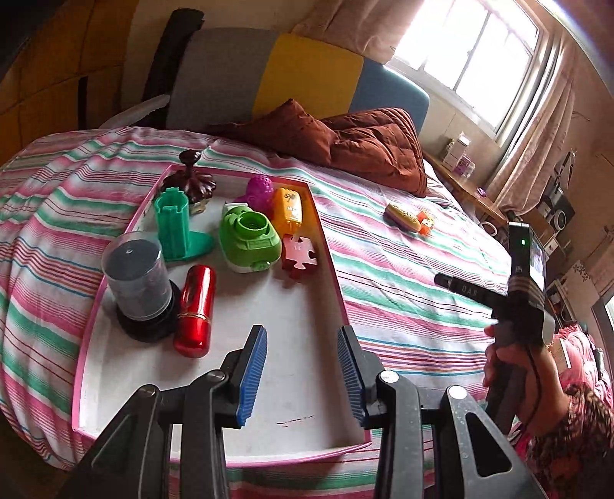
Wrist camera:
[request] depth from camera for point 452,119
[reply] 1045 mm
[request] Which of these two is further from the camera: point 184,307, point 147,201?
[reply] point 147,201
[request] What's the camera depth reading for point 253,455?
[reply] 116 mm
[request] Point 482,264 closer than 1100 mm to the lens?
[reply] yes
